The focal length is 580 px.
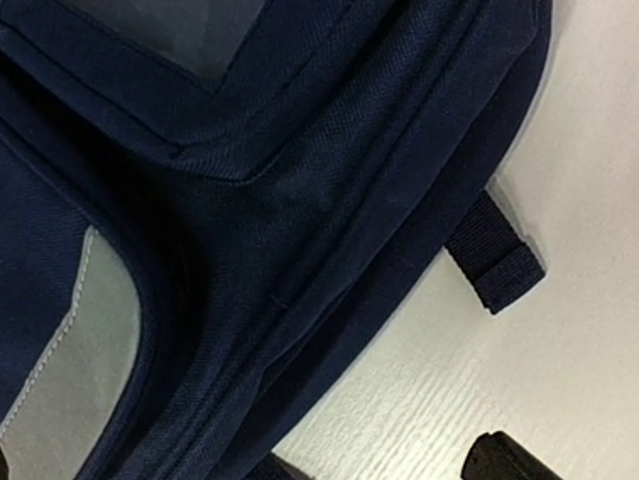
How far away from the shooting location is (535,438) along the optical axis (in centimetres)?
20.9

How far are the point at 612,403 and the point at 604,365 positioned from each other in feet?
0.05

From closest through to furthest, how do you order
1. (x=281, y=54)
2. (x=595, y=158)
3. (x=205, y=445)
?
1. (x=281, y=54)
2. (x=205, y=445)
3. (x=595, y=158)

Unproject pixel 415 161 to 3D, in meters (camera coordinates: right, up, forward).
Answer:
(0.024, 0.019, 0.143)

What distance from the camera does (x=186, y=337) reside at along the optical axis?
14.5 cm

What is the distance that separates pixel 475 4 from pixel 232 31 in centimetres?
6.2

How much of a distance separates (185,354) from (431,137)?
8.3cm

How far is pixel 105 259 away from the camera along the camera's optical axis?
0.14m

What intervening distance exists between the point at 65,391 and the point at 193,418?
38mm

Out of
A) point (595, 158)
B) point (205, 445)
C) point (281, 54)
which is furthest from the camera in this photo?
point (595, 158)

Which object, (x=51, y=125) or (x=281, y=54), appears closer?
(x=281, y=54)

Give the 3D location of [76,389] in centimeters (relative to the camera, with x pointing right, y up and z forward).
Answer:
(-6.5, -4.3, 14.8)

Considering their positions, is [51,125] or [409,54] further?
[51,125]

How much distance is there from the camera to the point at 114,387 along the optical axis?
5.61 inches

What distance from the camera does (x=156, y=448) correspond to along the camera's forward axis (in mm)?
150

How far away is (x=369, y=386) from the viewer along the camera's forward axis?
235 mm

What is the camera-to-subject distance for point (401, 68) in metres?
0.13

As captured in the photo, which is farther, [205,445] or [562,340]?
[562,340]

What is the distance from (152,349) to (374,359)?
0.12 metres

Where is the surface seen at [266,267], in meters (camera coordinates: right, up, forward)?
(-0.013, -0.007, 0.143)

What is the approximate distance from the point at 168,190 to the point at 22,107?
0.06 metres

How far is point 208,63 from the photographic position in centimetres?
14.0

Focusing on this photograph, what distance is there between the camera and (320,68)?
13.0 centimetres
